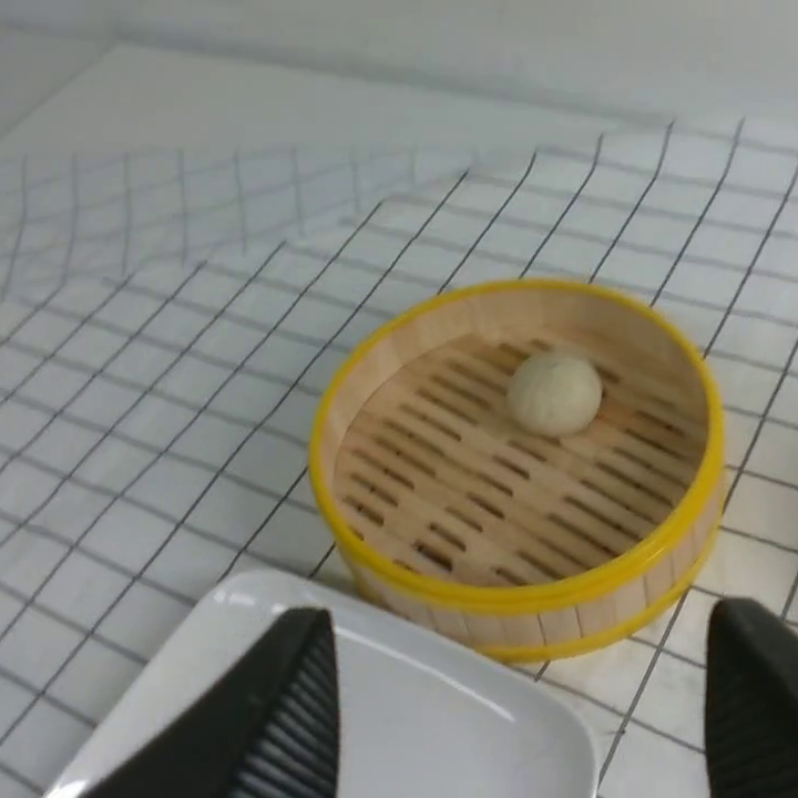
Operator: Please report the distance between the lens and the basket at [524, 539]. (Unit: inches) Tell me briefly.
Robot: The basket at [524, 539] is at a depth of 20.6 inches.
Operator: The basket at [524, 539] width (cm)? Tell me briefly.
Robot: In reality, the basket at [524, 539] is 21.0 centimeters wide.
